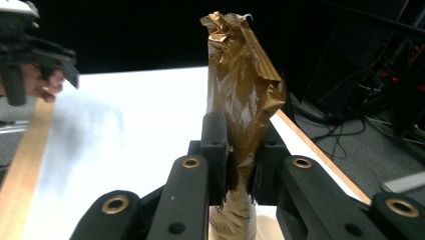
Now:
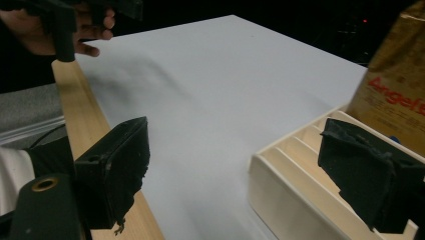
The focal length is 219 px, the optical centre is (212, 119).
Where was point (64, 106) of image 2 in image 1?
[23, 143]
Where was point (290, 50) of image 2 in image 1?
hidden
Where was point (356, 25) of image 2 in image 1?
[382, 82]
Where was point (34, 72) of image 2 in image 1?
hidden
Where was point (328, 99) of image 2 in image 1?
hidden
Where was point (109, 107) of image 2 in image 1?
[52, 156]
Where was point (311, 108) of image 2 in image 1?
hidden
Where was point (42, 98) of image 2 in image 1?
hidden
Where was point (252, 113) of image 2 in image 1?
hidden
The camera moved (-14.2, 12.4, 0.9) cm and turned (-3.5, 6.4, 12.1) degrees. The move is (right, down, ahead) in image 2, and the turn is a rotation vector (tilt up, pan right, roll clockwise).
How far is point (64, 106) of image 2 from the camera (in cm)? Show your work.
Match in image 1: (23, 143)
Lens distortion: small
Corrected for the turn = (23, 143) rotated by (3.5, -6.4, -12.1) degrees = (-13, 177)
Parallax in x = -13 - 64 = -77 px
Pixels from centre = -13 - 212 = -225 px
Depth = (focal length * move right - pixels from centre * move ahead) / parallax = (219 * (-14.2) - (-225) * 0.9) / (-77) = (-3109.8 - (-202.5)) / (-77) = -2907.3 / (-77) = 37.8 cm
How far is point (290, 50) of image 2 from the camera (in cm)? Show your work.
Match in image 1: hidden, so can't triangulate
Depth by eye ≈ 52.1 cm
